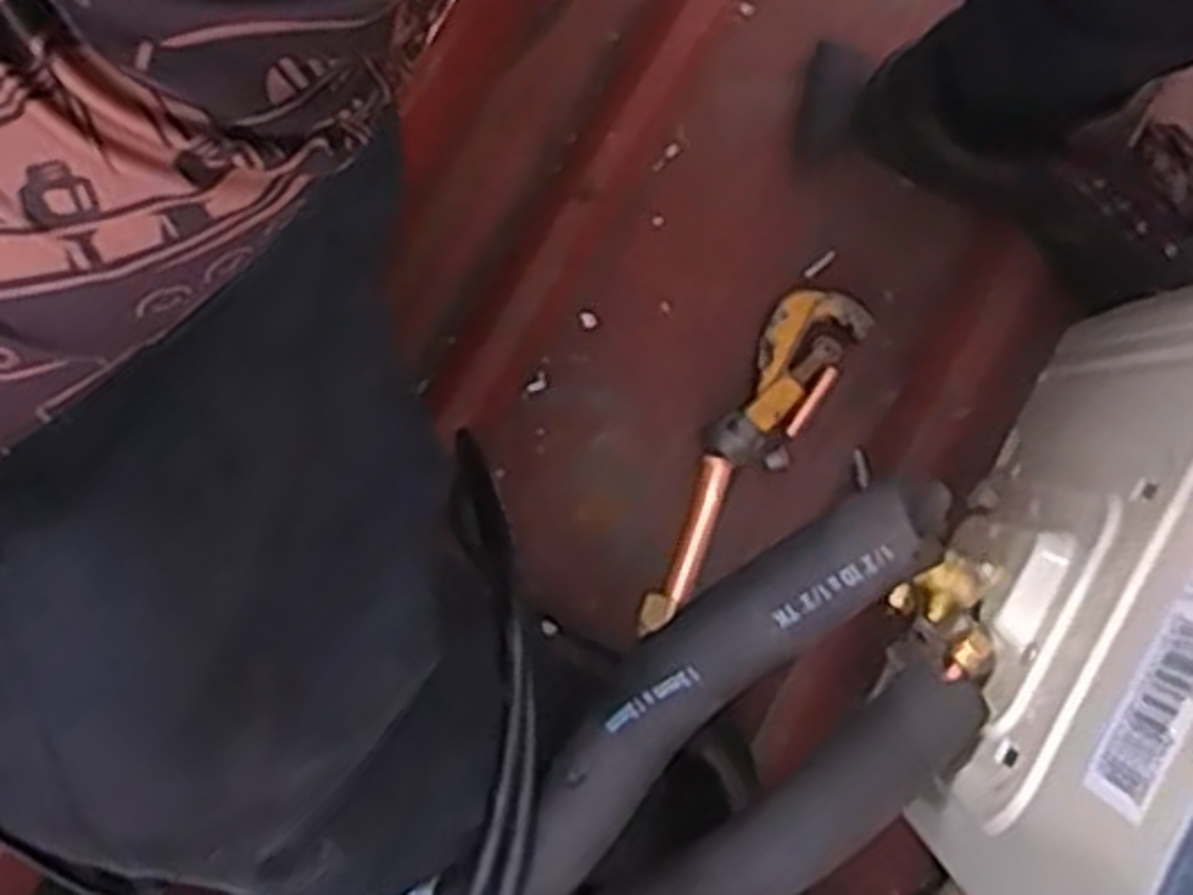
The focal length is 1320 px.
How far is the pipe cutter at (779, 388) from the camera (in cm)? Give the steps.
Edge pixels: (843, 292), (728, 465)
Real size across the view ≈ 13.6 cm
Size in pixels = √((843 − 728)² + (465 − 292)²) = 208 px
Depth = focal length × real size / size in pixels = 1320 × 13.6 / 208 = 86.3 cm
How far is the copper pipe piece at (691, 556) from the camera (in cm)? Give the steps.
Edge pixels: (722, 457), (646, 636)
Real size across the view ≈ 8.3 cm
Size in pixels = √((722 − 646)² + (636 − 457)²) = 194 px
Depth = focal length × real size / size in pixels = 1320 × 8.3 / 194 = 56.5 cm
